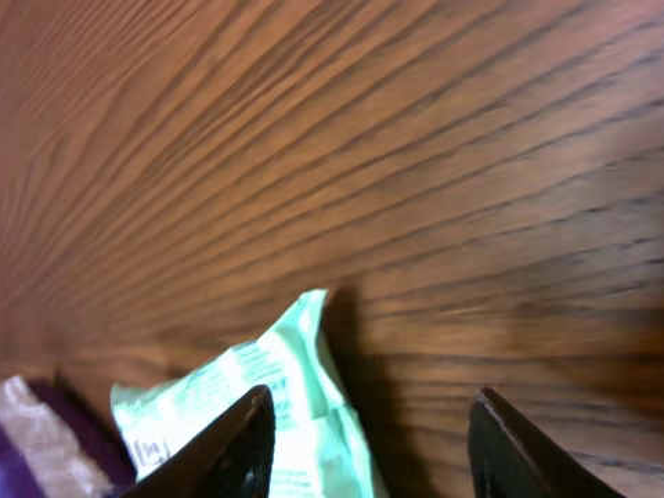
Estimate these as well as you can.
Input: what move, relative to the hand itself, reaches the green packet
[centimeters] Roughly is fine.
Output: 1 cm to the left / 4 cm down / 2 cm forward
